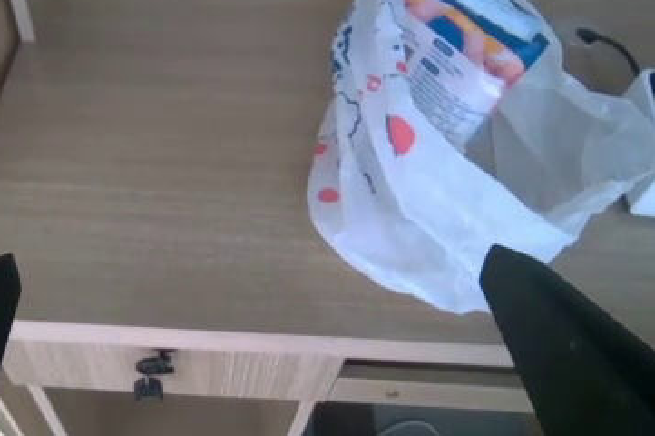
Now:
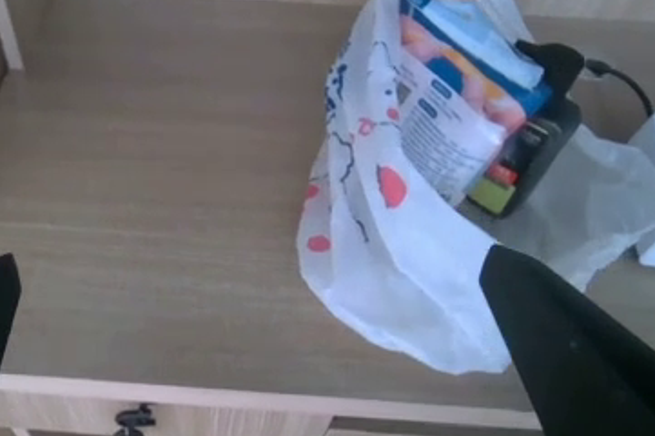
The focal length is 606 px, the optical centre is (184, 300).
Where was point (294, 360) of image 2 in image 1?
[308, 305]
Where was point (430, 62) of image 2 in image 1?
[432, 22]
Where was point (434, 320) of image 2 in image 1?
[440, 261]
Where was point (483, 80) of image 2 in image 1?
[483, 36]
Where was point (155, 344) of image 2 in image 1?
[175, 292]
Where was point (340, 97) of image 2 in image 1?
[345, 58]
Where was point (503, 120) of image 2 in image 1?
[503, 74]
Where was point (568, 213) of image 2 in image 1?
[563, 166]
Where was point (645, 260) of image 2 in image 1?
[635, 210]
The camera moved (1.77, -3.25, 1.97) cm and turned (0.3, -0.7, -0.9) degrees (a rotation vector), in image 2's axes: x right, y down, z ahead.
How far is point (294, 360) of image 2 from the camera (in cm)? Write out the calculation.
In image 1: (308, 305)
Lens distortion: small
Without the rotation = (308, 305) rotated by (-0.3, 0.7, 0.9) degrees = (316, 310)
Disparity in y = 310 - 360 = -50 px
Pixels from centre = 310 - 300 = 10 px
Depth = (focal length * move down - pixels from centre * move ahead) / disparity = (606 * (-3.25) - 10 * 1.97) / (-50) = (-1969.5 - 19.7) / (-50) = -1989.2 / (-50) = 39.8 cm
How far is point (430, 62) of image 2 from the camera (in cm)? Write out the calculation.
In image 1: (432, 22)
Lens distortion: small
Without the rotation = (432, 22) rotated by (-0.3, 0.7, 0.9) degrees = (444, 28)
Disparity in y = 28 - 62 = -34 px
Pixels from centre = 28 - 300 = -272 px
Depth = (focal length * move down - pixels from centre * move ahead) / disparity = (606 * (-3.25) - (-272) * 1.97) / (-34) = (-1969.5 - (-535.84)) / (-34) = -1433.66 / (-34) = 42.2 cm
